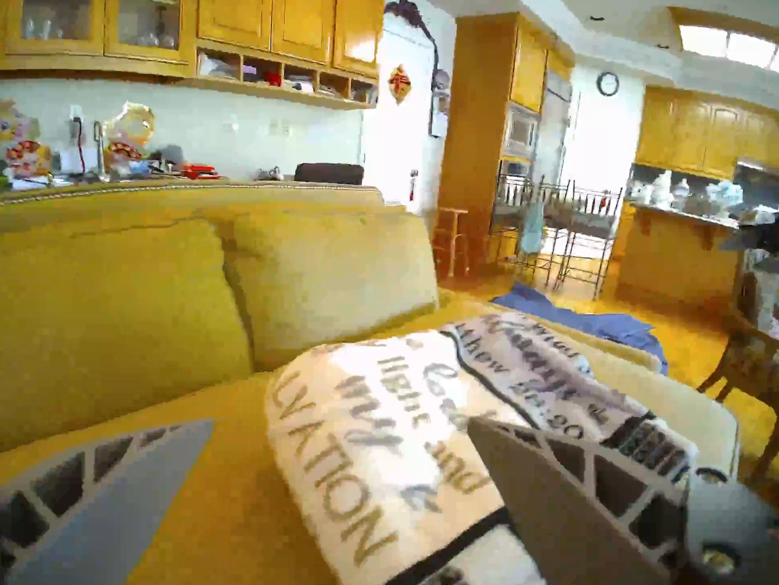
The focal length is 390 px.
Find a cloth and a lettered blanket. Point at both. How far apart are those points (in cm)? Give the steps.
Cloth: at (618, 328), depth ≈ 265.2 cm
Lettered blanket: at (395, 495), depth ≈ 27.8 cm
Difference across the image ≈ 196.8 cm
Depth difference = 265.2 − 27.8 = 237.4 cm
Distance = √(difference across the image² + depth difference²) = √(196.8² + 237.4²) = 308.4 cm
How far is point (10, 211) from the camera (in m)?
0.606
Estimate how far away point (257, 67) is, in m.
2.052
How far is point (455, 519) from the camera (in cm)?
26.7
